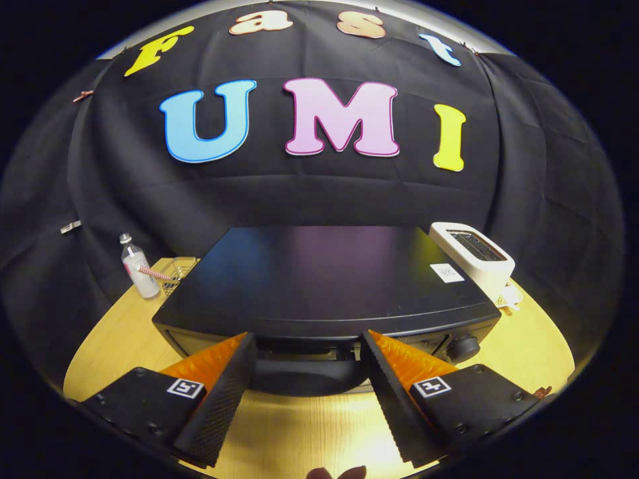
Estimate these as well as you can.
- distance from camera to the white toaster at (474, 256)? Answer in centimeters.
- About 30.8cm from the camera.
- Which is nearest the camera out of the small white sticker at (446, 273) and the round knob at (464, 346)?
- Going with the round knob.
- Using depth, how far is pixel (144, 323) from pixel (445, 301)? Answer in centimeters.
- It comes to 54.6cm.
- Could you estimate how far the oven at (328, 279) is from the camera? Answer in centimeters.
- Maybe 20.8cm.
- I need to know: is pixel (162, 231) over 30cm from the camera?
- yep
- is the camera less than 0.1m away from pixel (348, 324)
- nope
